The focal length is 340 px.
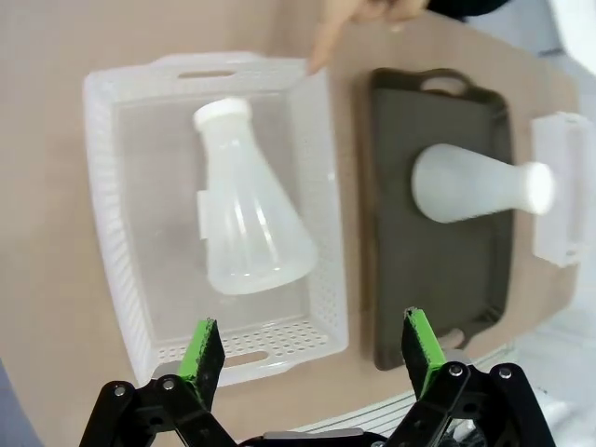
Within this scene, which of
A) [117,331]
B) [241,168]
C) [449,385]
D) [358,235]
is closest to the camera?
[449,385]

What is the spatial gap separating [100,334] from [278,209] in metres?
0.241

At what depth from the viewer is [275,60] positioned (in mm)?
267

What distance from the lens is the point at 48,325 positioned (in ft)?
0.949

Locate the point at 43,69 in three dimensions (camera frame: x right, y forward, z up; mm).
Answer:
(-264, 250, 165)

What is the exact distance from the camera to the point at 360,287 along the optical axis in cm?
41.5

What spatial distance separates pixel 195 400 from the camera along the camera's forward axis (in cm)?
8.8

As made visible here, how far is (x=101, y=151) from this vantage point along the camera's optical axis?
252 millimetres

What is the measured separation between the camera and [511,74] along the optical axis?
1.583 feet

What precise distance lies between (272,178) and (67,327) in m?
0.275

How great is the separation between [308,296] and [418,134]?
0.252 m

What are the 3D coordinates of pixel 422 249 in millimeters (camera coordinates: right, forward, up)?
(171, 441, -29)

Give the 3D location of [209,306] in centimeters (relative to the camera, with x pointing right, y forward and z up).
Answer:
(-9.6, 35.1, -8.5)

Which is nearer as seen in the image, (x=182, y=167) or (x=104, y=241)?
(x=104, y=241)

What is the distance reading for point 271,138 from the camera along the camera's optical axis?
349 millimetres

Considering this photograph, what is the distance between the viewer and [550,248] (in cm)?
51.1

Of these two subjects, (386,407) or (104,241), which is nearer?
(104,241)

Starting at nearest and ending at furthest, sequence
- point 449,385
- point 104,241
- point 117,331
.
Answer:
1. point 449,385
2. point 104,241
3. point 117,331

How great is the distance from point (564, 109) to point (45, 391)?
107.3cm

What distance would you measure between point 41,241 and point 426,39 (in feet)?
1.788

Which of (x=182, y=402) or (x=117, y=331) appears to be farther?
(x=117, y=331)

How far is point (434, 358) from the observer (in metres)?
0.103

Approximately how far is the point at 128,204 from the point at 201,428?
0.282 m
